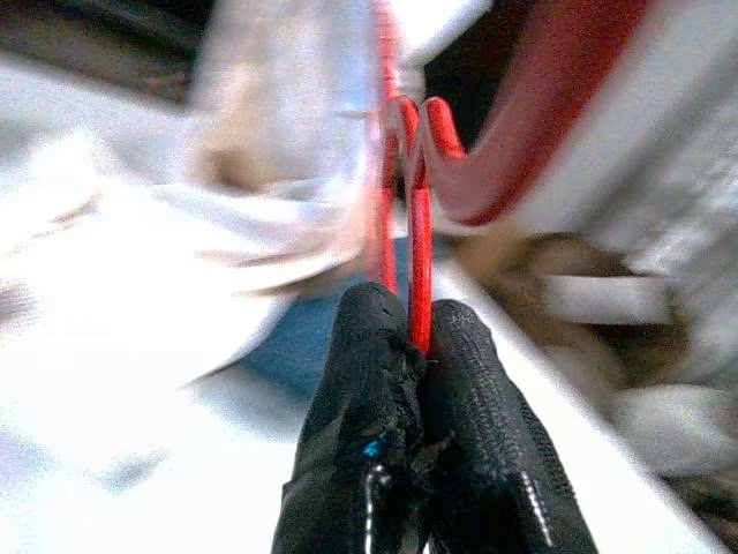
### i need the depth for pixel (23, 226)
26.1 centimetres, roughly.

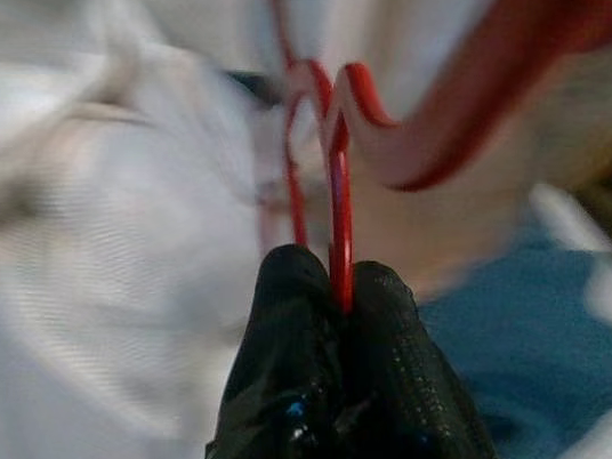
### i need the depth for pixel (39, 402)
17.5 centimetres, roughly.

